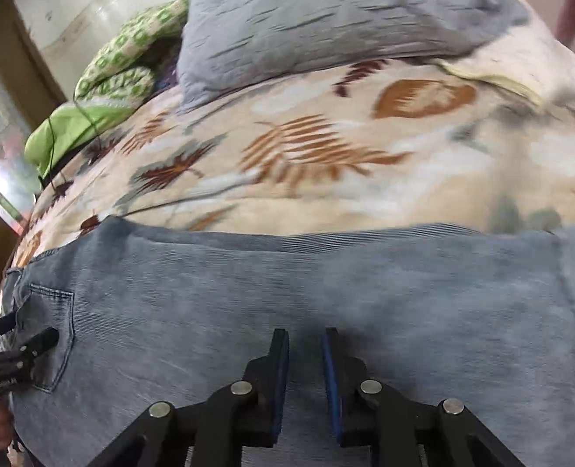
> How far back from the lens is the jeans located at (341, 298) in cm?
12.3
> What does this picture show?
A robot gripper with dark fingers is over a piece of blue-grey denim-like clothing lying on leaf-print fabric, with a grey pillow-like item and some green patterned cloth behind.
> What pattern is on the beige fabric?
It has a print of leaves in brown, rust and grey tones.
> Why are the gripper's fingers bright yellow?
They aren't yellow; the gripper's fingers are black.
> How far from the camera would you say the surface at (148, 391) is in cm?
11.5
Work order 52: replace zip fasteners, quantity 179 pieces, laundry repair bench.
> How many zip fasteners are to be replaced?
179 pieces
